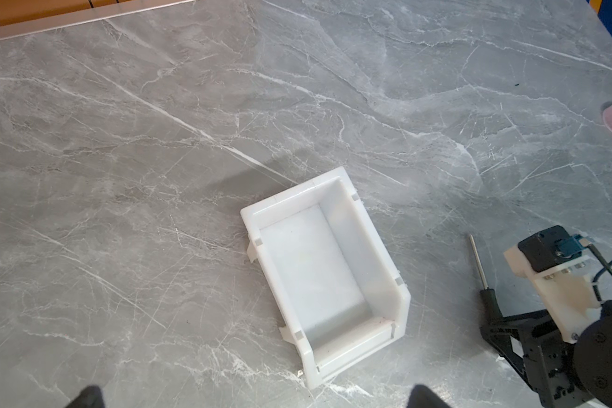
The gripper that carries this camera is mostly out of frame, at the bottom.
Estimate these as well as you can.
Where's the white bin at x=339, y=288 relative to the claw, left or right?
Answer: right
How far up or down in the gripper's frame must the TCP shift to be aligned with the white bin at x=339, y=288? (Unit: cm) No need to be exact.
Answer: down by 14 centimeters
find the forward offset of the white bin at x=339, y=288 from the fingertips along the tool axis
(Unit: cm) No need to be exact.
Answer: roughly 24 centimeters
